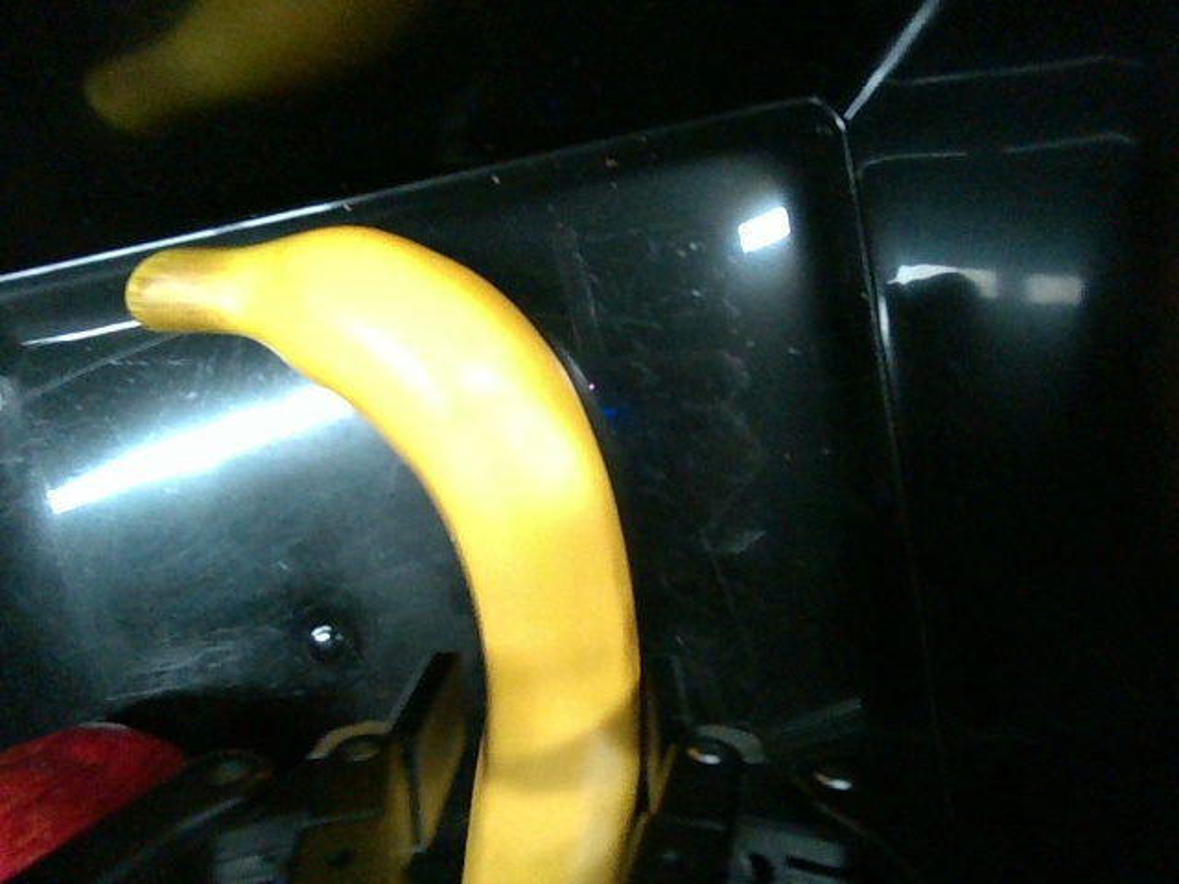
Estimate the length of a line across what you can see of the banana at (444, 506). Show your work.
Physical size ≈ 13.0 cm
Edges: (287, 238), (627, 818)
Apparent size = √((627 − 287)² + (818 − 238)²) = 672 px
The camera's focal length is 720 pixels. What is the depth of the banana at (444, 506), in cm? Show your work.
Distance = focal length × physical size ÷ apparent size = 720 × 13.0 ÷ 672 = 13.9 cm
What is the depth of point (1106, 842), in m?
0.132
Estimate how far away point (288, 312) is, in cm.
13.5
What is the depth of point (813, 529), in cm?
17.3
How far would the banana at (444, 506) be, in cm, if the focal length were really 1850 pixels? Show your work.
Distance = focal length × physical size ÷ apparent size = 1850 × 13.0 ÷ 672 = 35.8 cm
